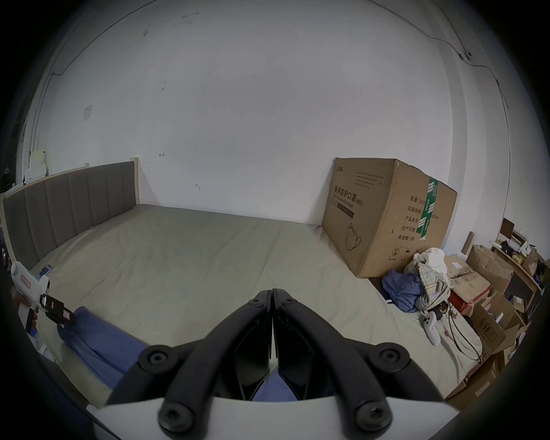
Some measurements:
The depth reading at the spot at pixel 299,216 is 116.6 centimetres.
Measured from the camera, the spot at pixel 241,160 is 102.1 centimetres away.
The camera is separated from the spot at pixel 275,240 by 82.9 centimetres.
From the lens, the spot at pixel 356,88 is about 82.3 centimetres away.
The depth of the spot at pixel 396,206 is 50.0 centimetres.
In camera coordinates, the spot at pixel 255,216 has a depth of 115.7 centimetres.
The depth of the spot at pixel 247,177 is 106.1 centimetres.
